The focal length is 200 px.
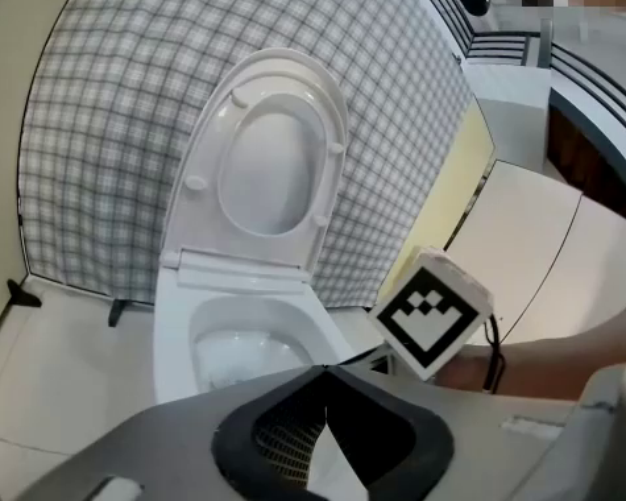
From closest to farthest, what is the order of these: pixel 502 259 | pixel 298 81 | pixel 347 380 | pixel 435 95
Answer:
pixel 347 380 → pixel 298 81 → pixel 435 95 → pixel 502 259

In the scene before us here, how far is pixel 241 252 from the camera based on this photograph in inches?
17.58

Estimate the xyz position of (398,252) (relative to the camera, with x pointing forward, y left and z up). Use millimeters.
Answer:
(1278, -577, -11)

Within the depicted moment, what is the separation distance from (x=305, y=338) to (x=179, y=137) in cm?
66.4

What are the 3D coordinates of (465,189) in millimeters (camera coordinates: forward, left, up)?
(1346, -1232, 510)

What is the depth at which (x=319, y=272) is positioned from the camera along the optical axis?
101.4 cm

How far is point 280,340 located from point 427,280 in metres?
0.46

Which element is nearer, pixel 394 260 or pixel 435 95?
pixel 435 95

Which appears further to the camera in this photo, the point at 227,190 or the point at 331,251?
the point at 331,251

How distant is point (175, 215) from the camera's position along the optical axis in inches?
13.57

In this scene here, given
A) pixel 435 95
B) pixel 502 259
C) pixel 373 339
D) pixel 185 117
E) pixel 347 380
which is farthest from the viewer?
pixel 502 259

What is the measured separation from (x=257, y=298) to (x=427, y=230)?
134.7 centimetres

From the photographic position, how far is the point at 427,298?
0.402ft

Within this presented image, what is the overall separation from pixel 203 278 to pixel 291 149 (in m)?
0.36

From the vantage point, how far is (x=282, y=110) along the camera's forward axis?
1.393 ft

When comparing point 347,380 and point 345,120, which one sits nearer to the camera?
point 347,380

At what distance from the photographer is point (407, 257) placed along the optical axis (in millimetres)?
1371

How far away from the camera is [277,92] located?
35.0 centimetres

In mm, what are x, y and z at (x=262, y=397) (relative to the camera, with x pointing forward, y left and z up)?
(66, 20, -58)

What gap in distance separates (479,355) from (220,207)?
1.468ft

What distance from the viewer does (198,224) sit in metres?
0.38

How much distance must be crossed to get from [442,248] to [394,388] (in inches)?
74.47

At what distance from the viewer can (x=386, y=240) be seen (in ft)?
3.79
